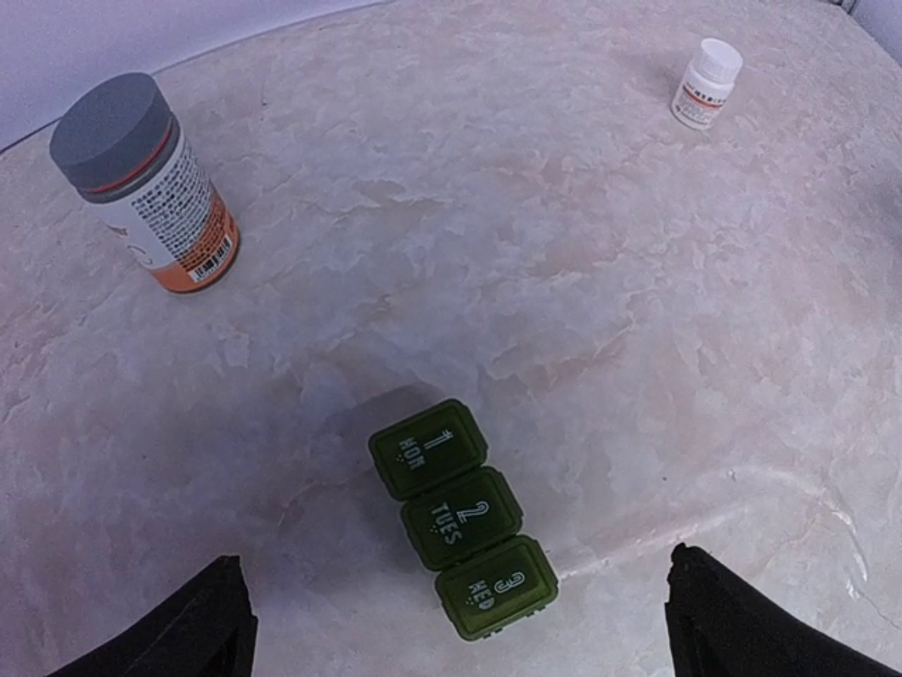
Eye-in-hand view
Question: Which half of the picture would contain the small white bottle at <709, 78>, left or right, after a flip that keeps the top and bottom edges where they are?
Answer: Left

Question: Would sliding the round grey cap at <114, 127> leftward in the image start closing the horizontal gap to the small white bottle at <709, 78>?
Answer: No

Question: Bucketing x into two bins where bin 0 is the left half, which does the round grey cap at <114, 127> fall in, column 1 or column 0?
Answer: Column 0

